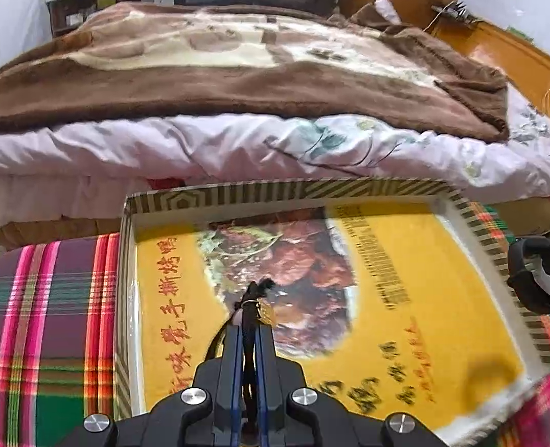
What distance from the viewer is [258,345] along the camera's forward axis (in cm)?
10.1

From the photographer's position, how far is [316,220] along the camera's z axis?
0.915 ft

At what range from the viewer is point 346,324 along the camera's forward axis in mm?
210

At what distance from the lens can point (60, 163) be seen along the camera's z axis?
0.405 m

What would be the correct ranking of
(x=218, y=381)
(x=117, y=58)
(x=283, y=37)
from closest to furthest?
(x=218, y=381) < (x=117, y=58) < (x=283, y=37)

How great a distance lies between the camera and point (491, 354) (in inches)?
8.11

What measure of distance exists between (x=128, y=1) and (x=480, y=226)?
8.045ft

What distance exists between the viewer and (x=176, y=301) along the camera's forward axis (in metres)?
0.205

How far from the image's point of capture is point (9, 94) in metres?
0.416

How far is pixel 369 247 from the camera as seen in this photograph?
0.870ft

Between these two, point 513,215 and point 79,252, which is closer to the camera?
point 79,252

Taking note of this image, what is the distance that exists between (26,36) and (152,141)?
6.183ft

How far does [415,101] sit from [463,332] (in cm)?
73.7

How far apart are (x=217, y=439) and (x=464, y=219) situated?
0.323 meters

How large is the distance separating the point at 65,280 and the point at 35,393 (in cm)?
9.3

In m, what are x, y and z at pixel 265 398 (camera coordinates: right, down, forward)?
(-0.002, 0.046, 0.073)

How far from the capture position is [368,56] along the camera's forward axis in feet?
3.421

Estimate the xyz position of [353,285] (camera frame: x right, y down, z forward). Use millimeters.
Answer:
(61, 47, 234)

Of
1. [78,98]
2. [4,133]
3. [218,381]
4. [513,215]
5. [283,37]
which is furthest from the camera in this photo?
[283,37]

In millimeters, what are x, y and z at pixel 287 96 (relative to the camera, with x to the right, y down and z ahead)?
(28, -253, 588)

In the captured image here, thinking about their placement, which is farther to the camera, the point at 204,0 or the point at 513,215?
the point at 204,0

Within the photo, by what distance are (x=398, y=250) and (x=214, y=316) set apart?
0.564ft

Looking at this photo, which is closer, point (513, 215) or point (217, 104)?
point (217, 104)
